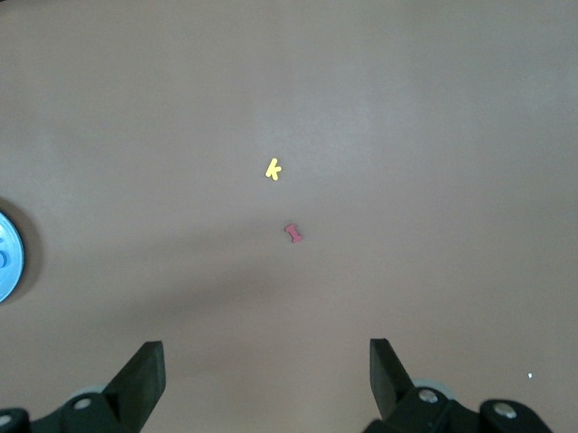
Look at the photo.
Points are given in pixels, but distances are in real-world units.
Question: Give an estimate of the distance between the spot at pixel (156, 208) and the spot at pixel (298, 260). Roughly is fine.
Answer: around 26 centimetres

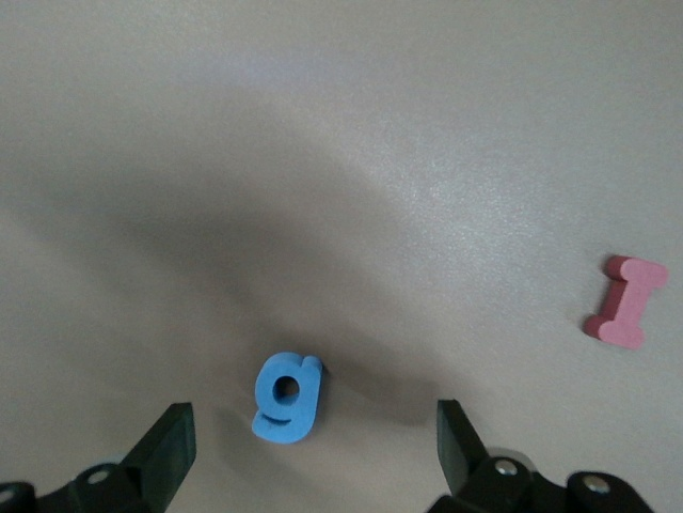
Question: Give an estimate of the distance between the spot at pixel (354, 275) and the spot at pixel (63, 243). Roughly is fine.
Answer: around 11 centimetres

